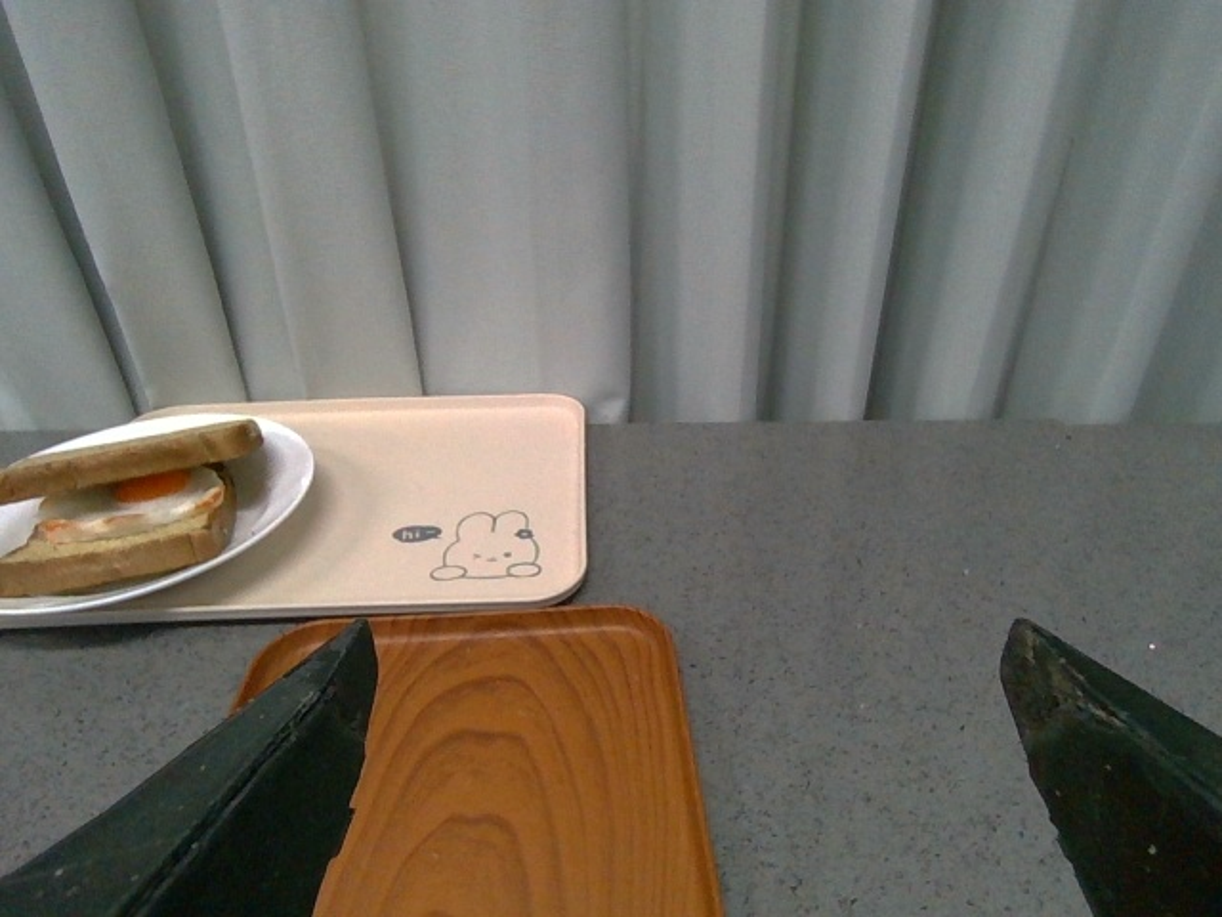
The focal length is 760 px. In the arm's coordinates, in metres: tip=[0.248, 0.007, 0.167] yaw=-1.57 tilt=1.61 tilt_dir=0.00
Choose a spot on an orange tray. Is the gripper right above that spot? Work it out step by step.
Orange tray: pixel (527, 784)
Going straight down, the gripper lands: below the image
Error right in the image ≈ -0.053 m
Error up in the image ≈ 0.159 m
Image right, in the arm's axes = (cos(yaw), sin(yaw)) = (cos(-1.57), sin(-1.57)) = (0.001, -1.000)
Image up, in the arm's axes = (-sin(yaw), cos(yaw)) = (1.000, 0.001)
Move = error right × image right + error up × image up = -0.053 × (0.001, -1.000) + 0.159 × (1.000, 0.001) = (0.159, 0.053) m
Goal = tip + move = (0.248, 0.007) + (0.159, 0.053) = (0.407, 0.060) m
Length of the move = √(0.159² + 0.053²) = 0.168 m
Lined up (within 0.02 m)? 0.168 ≥ 0.02, so no
